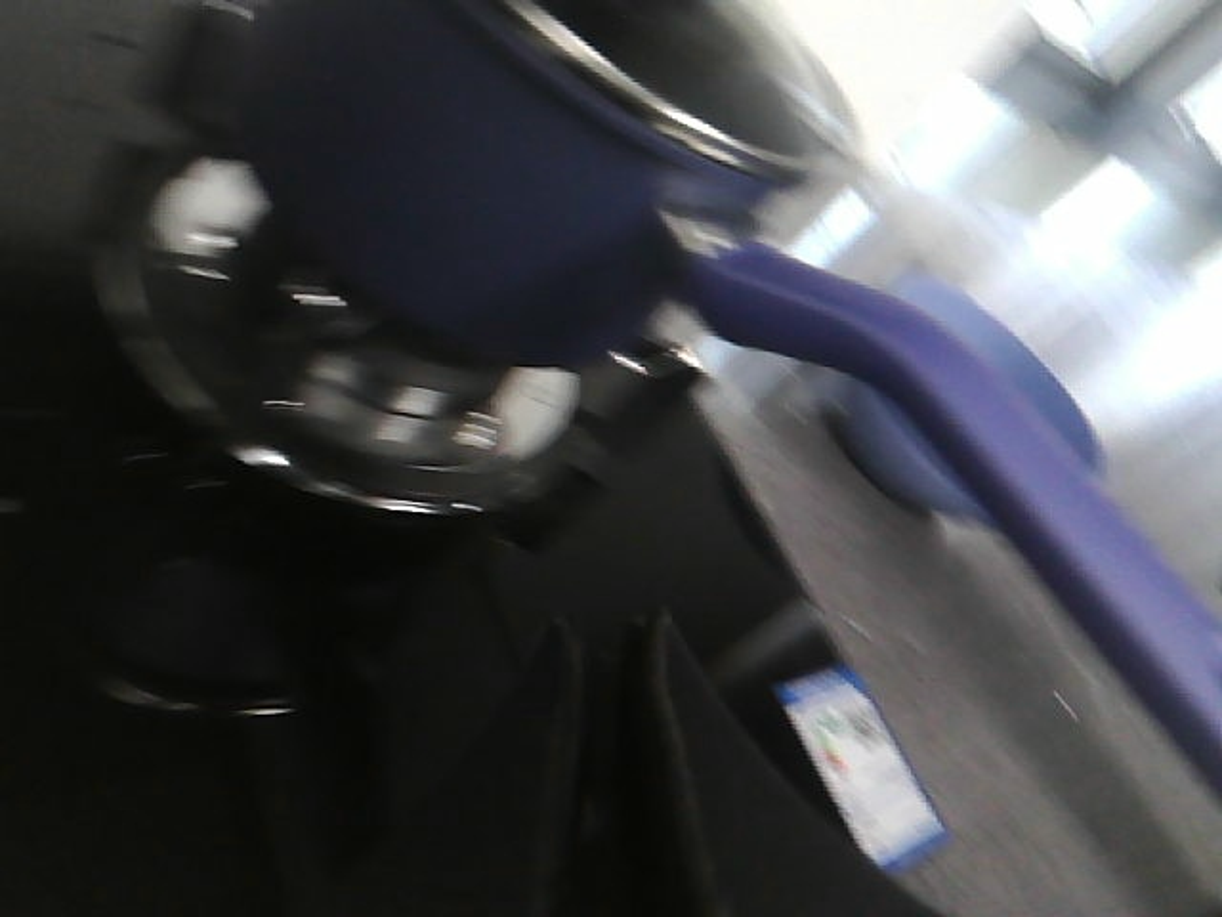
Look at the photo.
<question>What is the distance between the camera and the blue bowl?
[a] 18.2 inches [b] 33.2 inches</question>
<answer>[a] 18.2 inches</answer>
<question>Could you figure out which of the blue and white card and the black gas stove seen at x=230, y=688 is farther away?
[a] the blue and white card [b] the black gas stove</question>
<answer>[a] the blue and white card</answer>
